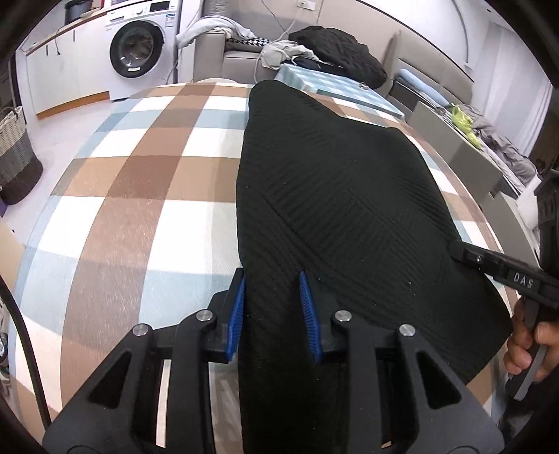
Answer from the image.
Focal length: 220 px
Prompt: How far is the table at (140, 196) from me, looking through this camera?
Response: 7.0 inches

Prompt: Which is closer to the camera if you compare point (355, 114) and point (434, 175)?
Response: Point (434, 175)

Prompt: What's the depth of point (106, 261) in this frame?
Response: 5.3 inches

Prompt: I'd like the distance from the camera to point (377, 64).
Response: 50.0 inches

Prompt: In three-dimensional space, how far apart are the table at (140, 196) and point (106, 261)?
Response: 2.9 inches

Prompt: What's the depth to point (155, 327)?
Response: 4.6 inches

